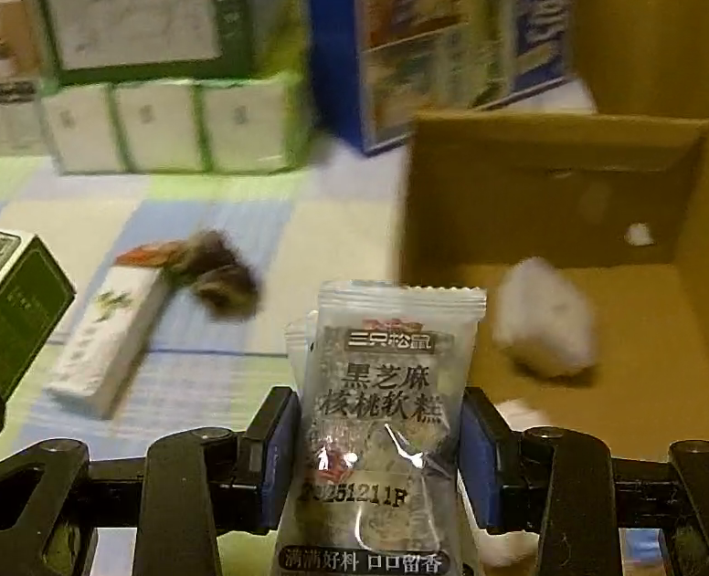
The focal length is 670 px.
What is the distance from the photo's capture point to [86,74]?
1.876 ft

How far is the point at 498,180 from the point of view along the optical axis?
0.461m

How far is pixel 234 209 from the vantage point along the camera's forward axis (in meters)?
0.588

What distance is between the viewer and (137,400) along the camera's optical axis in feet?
1.442

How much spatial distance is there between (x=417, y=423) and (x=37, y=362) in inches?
16.32

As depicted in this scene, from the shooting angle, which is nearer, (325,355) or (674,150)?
(325,355)

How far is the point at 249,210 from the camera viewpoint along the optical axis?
23.13 inches

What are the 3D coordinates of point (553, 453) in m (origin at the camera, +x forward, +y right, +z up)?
(0.096, 0.029, -0.025)

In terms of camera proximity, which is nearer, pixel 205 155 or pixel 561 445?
pixel 561 445

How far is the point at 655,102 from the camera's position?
0.797m

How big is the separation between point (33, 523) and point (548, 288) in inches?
15.46

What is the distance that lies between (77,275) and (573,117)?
15.85 inches

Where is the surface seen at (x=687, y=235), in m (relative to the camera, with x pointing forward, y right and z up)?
(0.468, 0.248, 0.037)

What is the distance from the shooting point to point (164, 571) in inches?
2.55

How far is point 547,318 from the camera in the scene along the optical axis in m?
0.409

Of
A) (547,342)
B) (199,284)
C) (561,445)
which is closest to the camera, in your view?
(561,445)

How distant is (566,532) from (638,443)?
35.7cm

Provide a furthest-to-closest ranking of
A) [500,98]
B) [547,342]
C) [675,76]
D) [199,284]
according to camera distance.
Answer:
[675,76] > [500,98] > [199,284] > [547,342]

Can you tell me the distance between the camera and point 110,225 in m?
0.582

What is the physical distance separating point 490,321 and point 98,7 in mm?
416

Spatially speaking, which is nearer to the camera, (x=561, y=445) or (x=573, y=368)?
(x=561, y=445)

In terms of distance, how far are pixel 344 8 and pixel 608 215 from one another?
27.8cm

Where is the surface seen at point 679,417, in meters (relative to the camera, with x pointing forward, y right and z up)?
(0.399, 0.206, -0.086)
